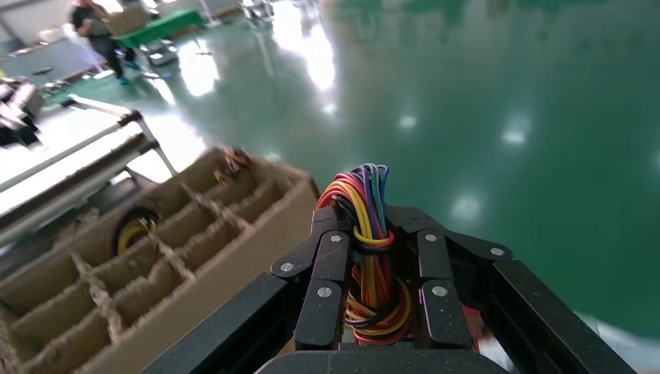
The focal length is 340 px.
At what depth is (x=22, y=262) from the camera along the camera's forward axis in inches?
56.86

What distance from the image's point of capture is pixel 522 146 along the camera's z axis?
1325 mm

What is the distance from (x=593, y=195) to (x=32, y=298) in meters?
1.383

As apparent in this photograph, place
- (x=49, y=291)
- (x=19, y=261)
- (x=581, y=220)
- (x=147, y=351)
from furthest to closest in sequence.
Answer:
(x=19, y=261), (x=581, y=220), (x=49, y=291), (x=147, y=351)

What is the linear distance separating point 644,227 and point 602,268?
20.0 centimetres

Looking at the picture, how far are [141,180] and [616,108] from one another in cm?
219.8

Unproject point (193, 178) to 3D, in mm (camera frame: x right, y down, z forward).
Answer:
(-255, -23, 619)

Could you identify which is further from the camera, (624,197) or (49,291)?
(624,197)

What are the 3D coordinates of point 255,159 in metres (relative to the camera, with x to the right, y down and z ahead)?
(-0.127, -0.052, 0.562)

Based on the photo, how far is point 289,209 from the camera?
1.485 feet

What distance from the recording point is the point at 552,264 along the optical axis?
0.909 metres

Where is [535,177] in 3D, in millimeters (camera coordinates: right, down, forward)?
(709, -47, 1179)

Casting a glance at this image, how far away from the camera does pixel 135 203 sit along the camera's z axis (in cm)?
56.0

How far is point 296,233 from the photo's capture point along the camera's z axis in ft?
1.541

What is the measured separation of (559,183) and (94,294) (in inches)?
50.58

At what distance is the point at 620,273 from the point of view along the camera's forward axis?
0.845 m

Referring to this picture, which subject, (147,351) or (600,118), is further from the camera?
(600,118)

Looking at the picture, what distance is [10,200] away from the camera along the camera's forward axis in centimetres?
99.4

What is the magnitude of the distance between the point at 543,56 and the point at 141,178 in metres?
2.289

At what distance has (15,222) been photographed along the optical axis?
3.192ft

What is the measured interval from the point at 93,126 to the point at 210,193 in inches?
34.50

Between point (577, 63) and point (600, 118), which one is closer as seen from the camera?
point (600, 118)

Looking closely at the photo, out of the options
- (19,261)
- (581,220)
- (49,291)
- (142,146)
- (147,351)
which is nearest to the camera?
(147,351)
